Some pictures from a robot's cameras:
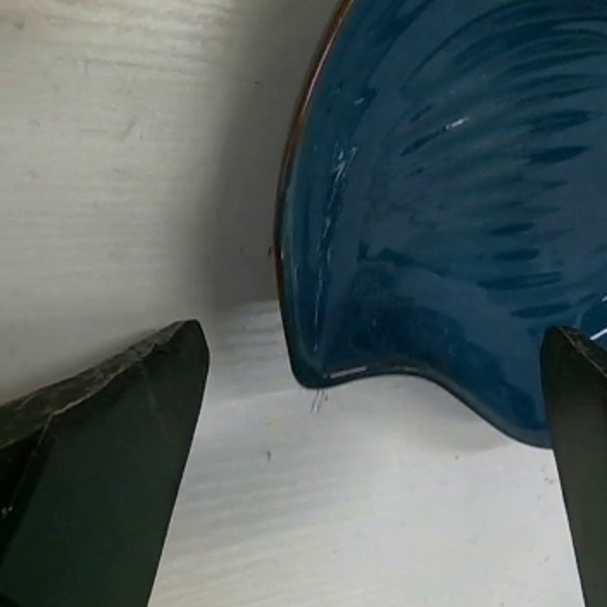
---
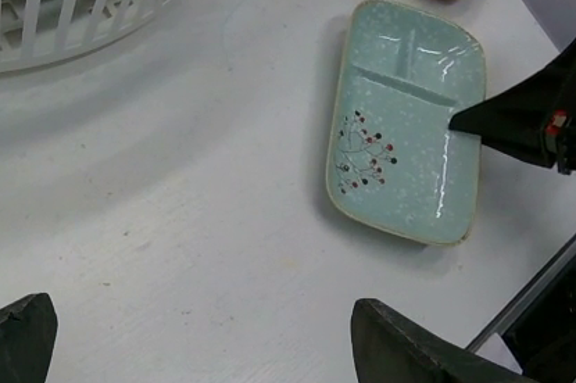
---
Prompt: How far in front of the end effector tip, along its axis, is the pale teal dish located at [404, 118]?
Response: 31.0cm

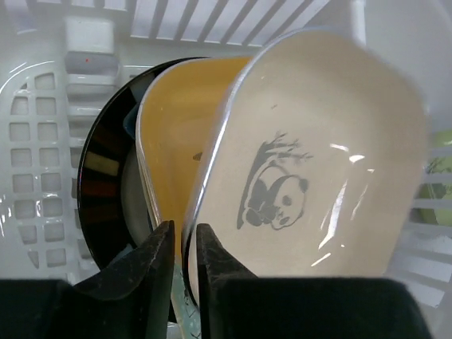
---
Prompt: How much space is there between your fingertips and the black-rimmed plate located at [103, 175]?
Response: 10.8cm

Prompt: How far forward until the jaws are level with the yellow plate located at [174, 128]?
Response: 7.7cm

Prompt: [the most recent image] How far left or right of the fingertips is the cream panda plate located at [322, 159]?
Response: Right by 8.8cm

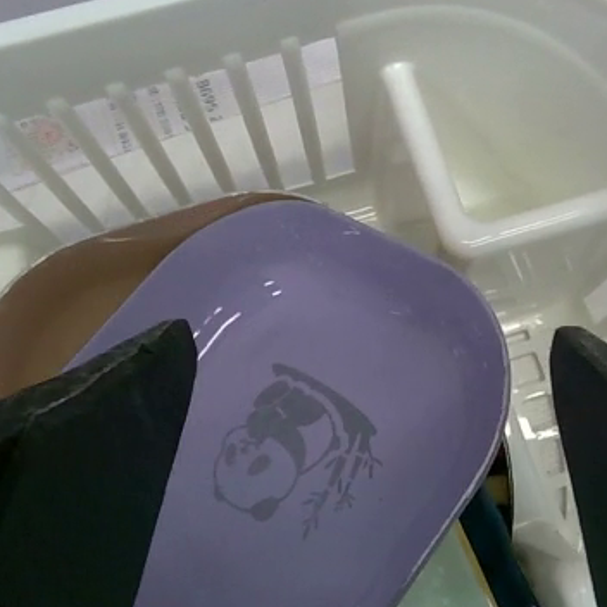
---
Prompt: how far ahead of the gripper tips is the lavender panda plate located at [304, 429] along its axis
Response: 0.9cm

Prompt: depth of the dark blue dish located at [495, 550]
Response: 24.5cm

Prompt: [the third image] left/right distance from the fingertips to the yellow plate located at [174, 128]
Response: Left by 0.9cm

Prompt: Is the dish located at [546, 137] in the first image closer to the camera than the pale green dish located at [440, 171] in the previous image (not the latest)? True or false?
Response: True

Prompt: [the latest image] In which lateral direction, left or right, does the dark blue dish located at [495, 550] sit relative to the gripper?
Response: Right

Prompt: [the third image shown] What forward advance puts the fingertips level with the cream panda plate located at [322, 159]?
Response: 6.8cm

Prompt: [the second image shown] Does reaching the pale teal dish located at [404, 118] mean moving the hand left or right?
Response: Right

